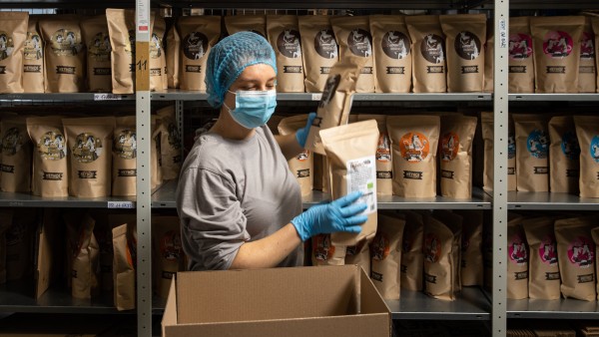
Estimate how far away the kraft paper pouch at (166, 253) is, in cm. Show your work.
Edge pixels: (163, 215), (164, 300)
Real size: about 37.7 cm
Size in the image = sqrt((164 - 163)^2 + (300 - 215)^2) = 85 px
Focal length: about 700 px
Distance = focal length * real size / size in the image = 700 * 37.7 / 85 = 310.5 cm
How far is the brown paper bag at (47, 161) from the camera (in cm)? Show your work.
Edge pixels: (45, 116), (51, 197)
Real size: about 35.6 cm
Size in the image = sqrt((51 - 45)^2 + (197 - 116)^2) = 81 px
Distance = focal length * real size / size in the image = 700 * 35.6 / 81 = 307.7 cm
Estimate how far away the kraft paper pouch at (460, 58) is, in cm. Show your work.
Edge pixels: (462, 14), (462, 92)
Real size: about 33.5 cm
Size in the image = 92 - 14 = 78 px
Distance = focal length * real size / size in the image = 700 * 33.5 / 78 = 300.6 cm
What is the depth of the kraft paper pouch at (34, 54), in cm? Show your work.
Edge pixels: (33, 16), (33, 93)
Real size: about 33.4 cm
Size in the image = 93 - 16 = 77 px
Distance = focal length * real size / size in the image = 700 * 33.4 / 77 = 303.6 cm
